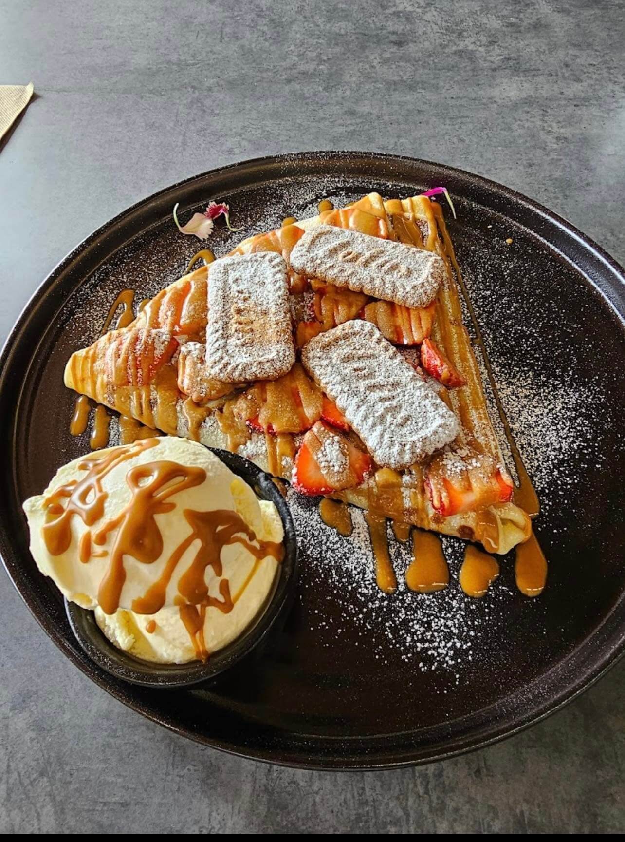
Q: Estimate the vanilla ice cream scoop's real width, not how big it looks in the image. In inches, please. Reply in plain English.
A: To grasp the vanilla ice cream scoop, the gripper must open about 3.6 inches.
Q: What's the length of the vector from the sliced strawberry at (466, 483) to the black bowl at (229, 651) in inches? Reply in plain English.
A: A string stretched from the sliced strawberry at (466, 483) to the black bowl at (229, 651) would measure 4.6 inches.
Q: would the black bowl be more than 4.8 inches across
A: no
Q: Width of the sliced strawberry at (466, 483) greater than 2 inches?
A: no
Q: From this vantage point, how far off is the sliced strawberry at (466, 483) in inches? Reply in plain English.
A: The depth of the sliced strawberry at (466, 483) is 15.3 inches.
